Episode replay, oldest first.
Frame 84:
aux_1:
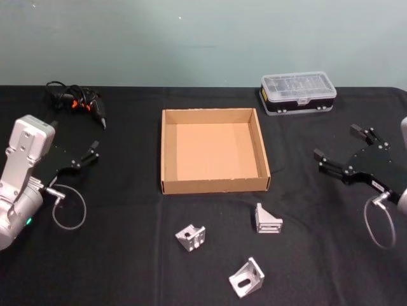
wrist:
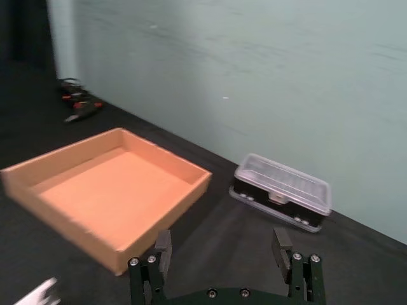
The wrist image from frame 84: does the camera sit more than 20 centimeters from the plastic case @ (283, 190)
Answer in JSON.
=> {"estimate": true}
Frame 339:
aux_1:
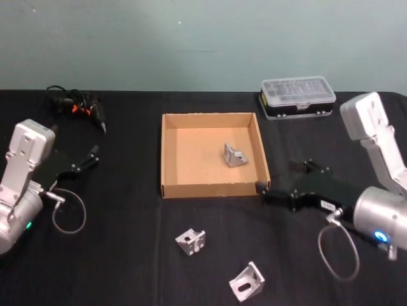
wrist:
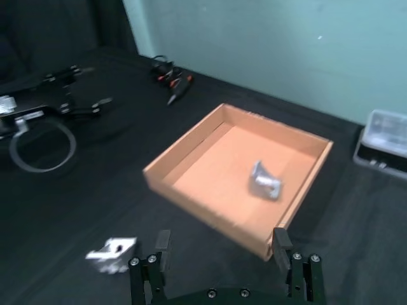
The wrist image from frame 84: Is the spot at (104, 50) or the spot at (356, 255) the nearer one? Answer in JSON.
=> {"estimate": "spot at (356, 255)"}
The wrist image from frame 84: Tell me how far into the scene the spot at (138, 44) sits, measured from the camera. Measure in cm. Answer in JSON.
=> {"estimate_cm": 89.2}
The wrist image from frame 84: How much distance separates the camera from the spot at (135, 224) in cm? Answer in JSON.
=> {"estimate_cm": 33.4}
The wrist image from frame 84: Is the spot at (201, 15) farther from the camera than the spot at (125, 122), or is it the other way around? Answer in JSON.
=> {"estimate": "spot at (201, 15)"}
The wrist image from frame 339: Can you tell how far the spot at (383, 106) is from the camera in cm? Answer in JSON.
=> {"estimate_cm": 66.8}
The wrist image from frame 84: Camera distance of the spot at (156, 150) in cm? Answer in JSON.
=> {"estimate_cm": 45.0}
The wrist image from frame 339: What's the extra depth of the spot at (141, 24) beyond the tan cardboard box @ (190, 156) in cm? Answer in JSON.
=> {"estimate_cm": 64.8}
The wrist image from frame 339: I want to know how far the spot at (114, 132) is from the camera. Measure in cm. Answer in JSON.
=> {"estimate_cm": 49.0}
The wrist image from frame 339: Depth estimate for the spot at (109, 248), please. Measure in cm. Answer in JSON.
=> {"estimate_cm": 30.6}
